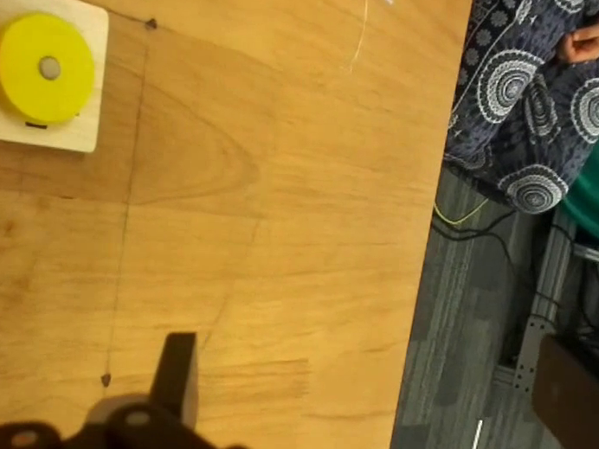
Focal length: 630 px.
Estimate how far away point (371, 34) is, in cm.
34.4
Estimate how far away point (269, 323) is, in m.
0.337
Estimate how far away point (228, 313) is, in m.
0.317
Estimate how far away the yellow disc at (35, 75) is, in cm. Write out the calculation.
Real size ≈ 3.5 cm
Opposite edges: (7, 103), (78, 33)
Apparent size = √((78 - 7)² + (103 - 33)²) = 100 px
Depth = focal length × real size / apparent size = 630 × 3.5 / 100 = 22.1 cm
